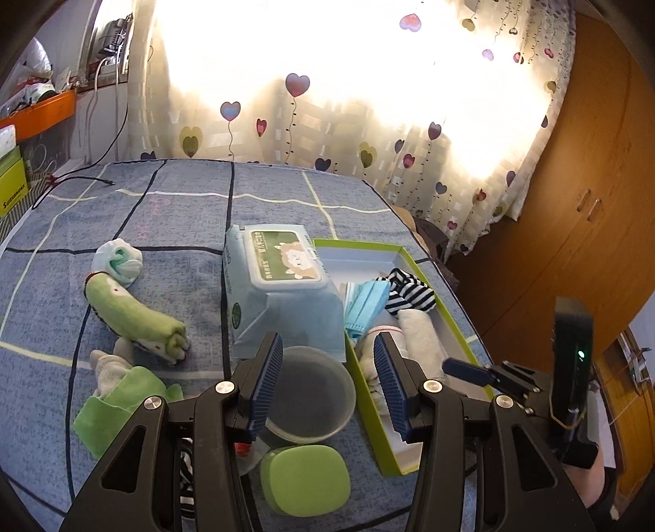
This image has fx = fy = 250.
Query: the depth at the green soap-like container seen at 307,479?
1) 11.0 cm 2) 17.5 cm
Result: 1
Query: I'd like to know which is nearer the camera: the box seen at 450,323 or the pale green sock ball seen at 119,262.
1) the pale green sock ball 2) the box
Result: 1
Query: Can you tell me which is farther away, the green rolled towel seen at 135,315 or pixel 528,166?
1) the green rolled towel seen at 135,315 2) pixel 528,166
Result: 2
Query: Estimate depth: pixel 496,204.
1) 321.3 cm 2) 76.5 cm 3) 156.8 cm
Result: 2
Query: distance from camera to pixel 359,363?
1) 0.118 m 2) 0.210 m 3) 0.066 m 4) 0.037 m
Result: 2
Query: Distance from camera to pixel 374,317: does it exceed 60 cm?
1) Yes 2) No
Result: 2
